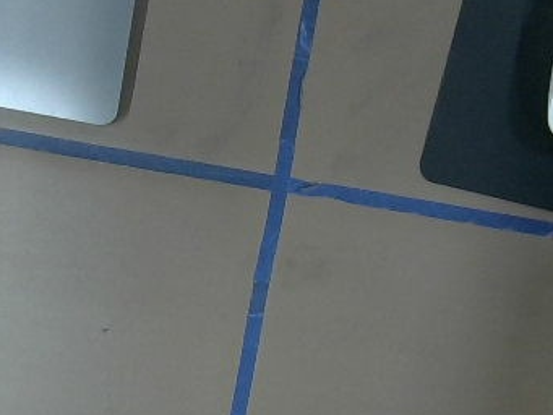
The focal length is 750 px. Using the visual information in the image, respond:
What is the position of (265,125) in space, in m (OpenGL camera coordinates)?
(-0.007, 0.050, -0.469)

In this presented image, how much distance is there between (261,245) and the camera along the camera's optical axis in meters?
0.473

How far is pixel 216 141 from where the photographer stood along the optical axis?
1.530ft

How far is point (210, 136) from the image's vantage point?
466mm

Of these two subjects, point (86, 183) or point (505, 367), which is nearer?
point (86, 183)

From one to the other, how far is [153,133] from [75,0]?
0.295 ft

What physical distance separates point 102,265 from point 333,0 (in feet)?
0.706

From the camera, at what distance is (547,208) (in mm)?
489

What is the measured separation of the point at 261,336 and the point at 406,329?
0.093 metres

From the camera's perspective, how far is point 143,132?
0.462 meters

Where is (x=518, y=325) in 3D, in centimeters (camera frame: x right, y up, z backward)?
(15.6, -7.6, -49.2)

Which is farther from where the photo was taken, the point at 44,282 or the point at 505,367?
the point at 505,367

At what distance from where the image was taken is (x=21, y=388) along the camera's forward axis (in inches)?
18.28

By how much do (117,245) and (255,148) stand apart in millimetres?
105

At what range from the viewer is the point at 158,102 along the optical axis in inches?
18.16

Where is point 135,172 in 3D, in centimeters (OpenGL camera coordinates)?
(-8.8, 2.2, -46.3)

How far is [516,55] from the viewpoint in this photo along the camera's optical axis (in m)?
0.481

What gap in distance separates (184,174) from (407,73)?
0.151 metres

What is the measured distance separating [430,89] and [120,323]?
24.2cm

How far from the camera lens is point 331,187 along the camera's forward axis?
1.558ft

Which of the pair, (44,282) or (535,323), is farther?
(535,323)
